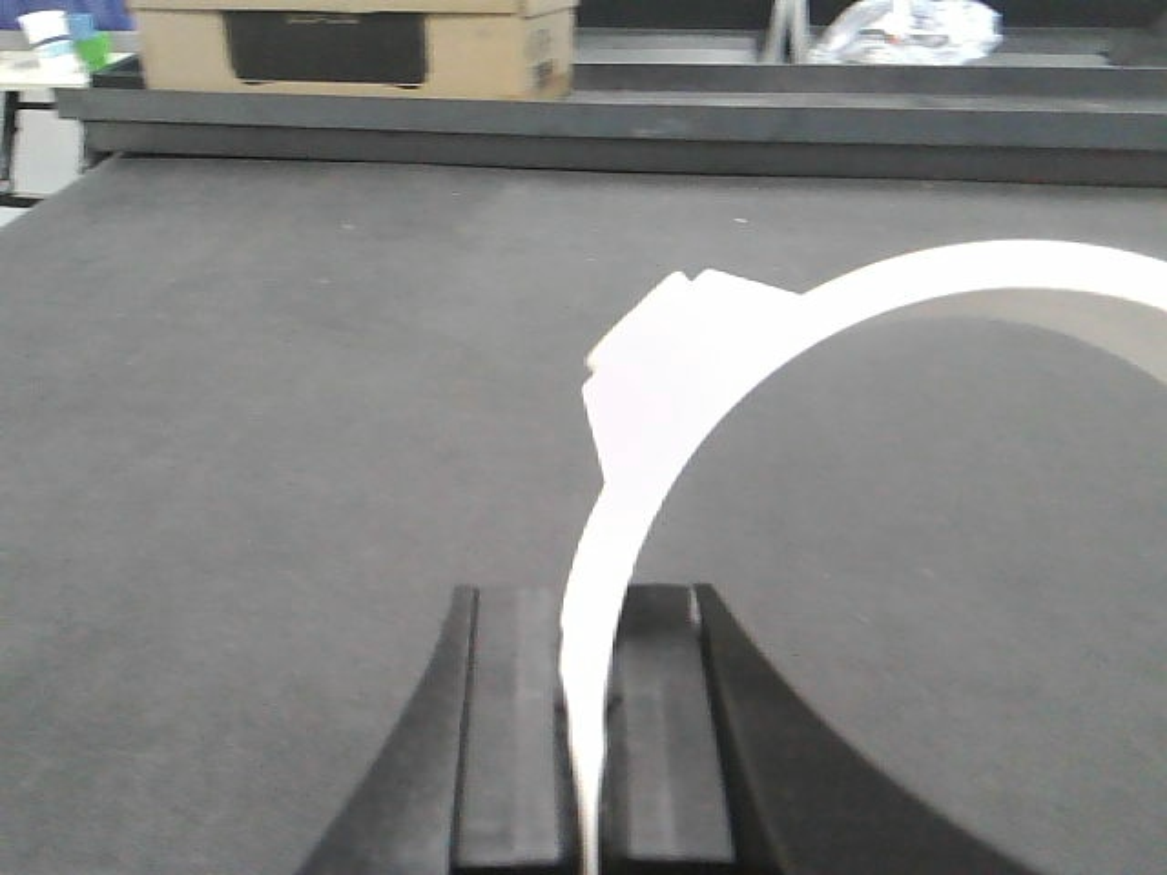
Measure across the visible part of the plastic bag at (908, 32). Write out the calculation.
Physical size ≈ 27.5 cm
Edge pixels: (825, 32), (1000, 32)
Size in the image = 1000 - 825 = 175 px
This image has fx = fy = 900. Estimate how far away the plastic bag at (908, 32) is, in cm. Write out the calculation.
Depth = focal length · physical size / size in the image = 900 · 27.5 / 175 = 141.4 cm
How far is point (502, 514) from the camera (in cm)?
59.1
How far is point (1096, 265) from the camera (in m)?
0.124
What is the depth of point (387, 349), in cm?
76.6
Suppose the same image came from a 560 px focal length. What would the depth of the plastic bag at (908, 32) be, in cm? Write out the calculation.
Depth = focal length · physical size / size in the image = 560 · 27.5 / 175 = 88.0 cm
